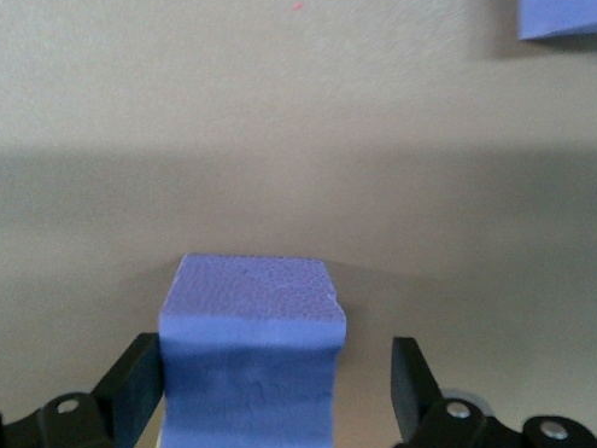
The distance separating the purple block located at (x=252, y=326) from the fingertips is 30 millimetres.
